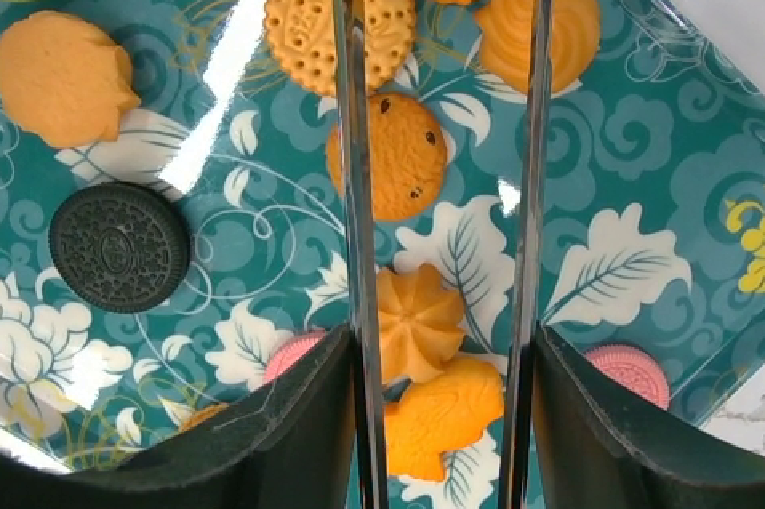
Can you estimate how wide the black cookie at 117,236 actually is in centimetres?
4 cm
